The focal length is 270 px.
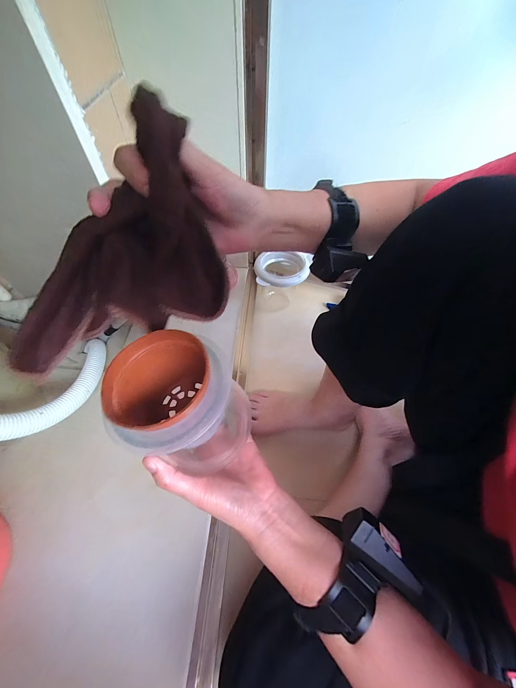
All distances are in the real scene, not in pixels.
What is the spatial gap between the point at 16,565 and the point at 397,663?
0.500 m

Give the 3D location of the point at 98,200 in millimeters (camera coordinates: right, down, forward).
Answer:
(-114, -102, 190)

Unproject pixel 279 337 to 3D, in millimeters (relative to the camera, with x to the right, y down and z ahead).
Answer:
(54, -17, 686)

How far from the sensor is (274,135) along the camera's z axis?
0.488 m

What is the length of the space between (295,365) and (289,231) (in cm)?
39.9

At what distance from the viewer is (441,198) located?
0.218 m

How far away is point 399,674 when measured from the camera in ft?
0.655

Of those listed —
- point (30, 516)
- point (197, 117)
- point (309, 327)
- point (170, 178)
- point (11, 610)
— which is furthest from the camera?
point (309, 327)

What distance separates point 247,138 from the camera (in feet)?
1.656

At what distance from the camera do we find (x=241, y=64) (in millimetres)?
404

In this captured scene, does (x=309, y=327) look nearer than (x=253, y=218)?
No

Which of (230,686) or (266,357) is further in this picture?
(266,357)

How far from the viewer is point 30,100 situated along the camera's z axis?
31.8cm

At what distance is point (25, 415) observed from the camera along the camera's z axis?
368 millimetres

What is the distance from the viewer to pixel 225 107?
46.9cm

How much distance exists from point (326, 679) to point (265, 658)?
62mm

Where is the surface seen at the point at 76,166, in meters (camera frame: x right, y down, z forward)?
(-0.256, -0.250, 0.375)

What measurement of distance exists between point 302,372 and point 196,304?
0.422 meters

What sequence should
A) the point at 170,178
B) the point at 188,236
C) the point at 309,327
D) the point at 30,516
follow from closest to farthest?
the point at 170,178, the point at 188,236, the point at 30,516, the point at 309,327

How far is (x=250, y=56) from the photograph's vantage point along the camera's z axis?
0.409m

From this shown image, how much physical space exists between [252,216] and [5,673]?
0.606m

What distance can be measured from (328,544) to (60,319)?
314 mm
